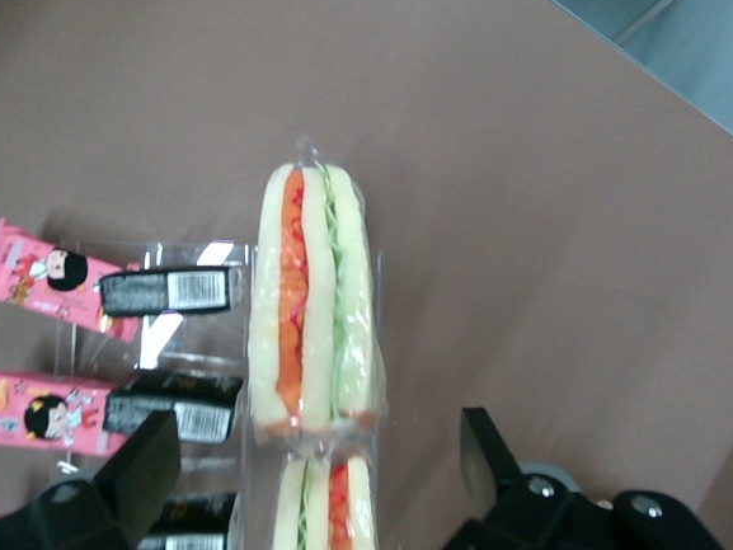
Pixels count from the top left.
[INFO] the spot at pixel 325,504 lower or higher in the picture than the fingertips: lower
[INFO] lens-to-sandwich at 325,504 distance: 10.3 inches
